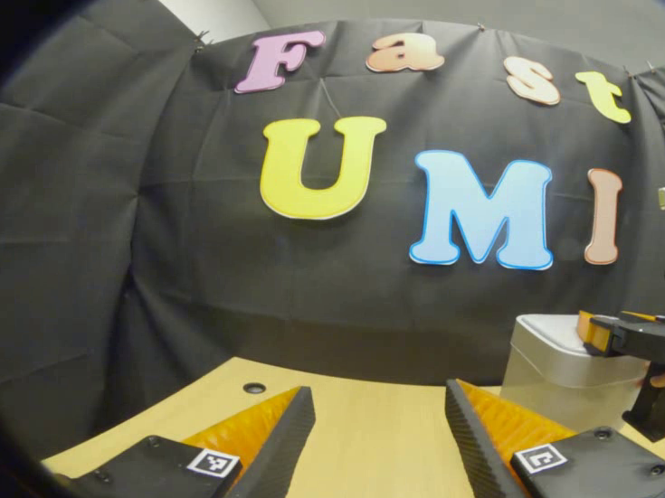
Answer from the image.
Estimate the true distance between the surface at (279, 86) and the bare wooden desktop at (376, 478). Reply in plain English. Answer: The segment joining the surface at (279, 86) and the bare wooden desktop at (376, 478) has a length of 115.1 cm.
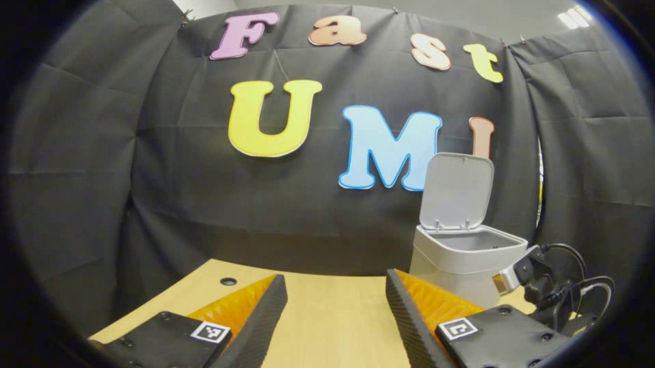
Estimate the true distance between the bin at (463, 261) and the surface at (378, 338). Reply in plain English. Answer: The segment joining the bin at (463, 261) and the surface at (378, 338) has a length of 35.5 cm.
